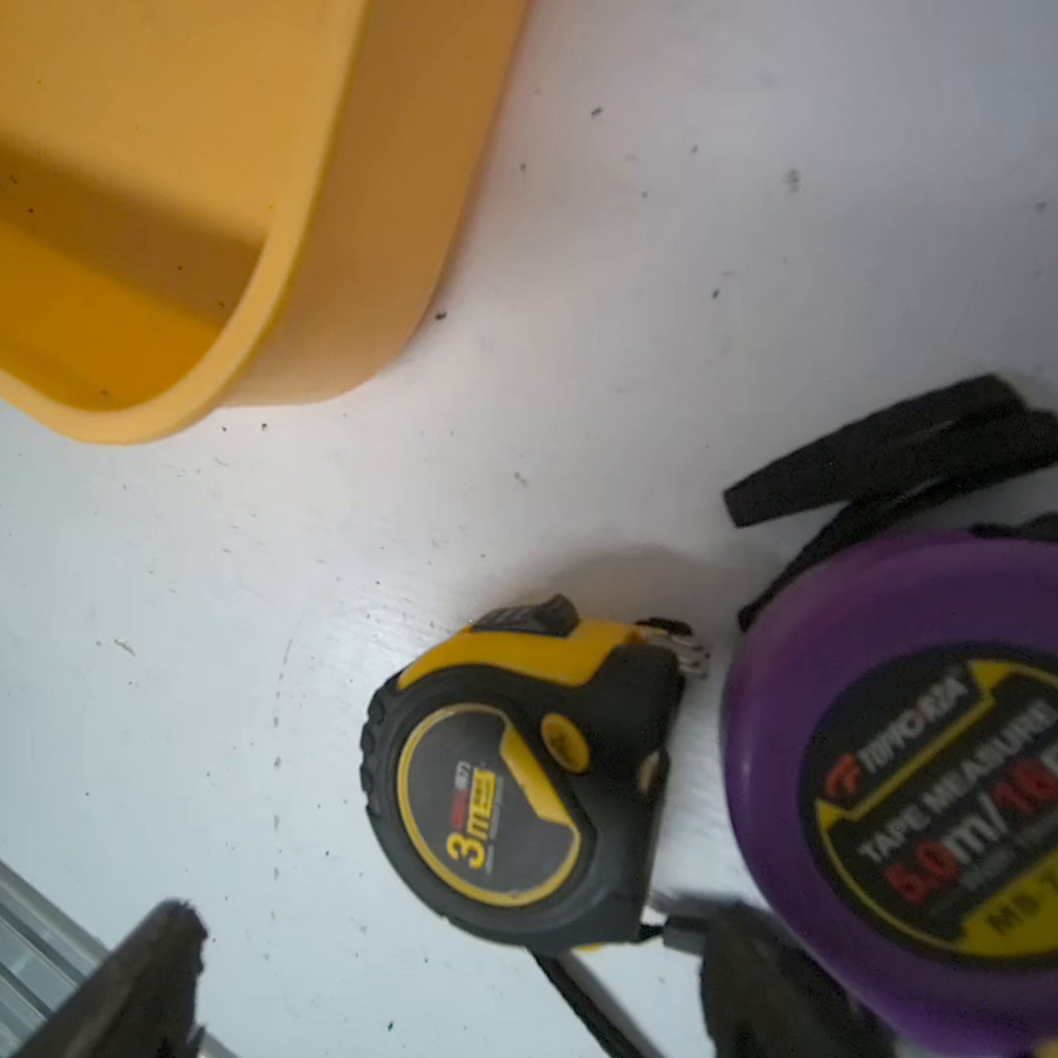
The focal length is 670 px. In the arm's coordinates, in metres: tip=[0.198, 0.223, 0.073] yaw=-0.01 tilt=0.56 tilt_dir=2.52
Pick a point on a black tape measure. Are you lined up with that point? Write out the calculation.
Black tape measure: at (514, 734)
Where the gripper would land: (515, 839)
Error right in the image: about 0.000 m
Error up in the image: about 0.018 m
Image right, in the arm's axes = (cos(yaw), sin(yaw)) = (cos(-0.01), sin(-0.01)) = (1.000, -0.010)
Image up, in the arm's axes = (-sin(yaw), cos(yaw)) = (0.010, 1.000)
Move = error right * image right + error up * image up = 0.000 * (1.000, -0.010) + 0.018 * (0.010, 1.000) = (0.000, 0.018) m
New position = tip + move = (0.198, 0.223) + (0.000, 0.018) = (0.198, 0.241) m
Length of the move = sqrt(0.000^2 + 0.018^2) = 0.018 m
Lined up (within 0.02 m)? 0.018 < 0.02, so yes
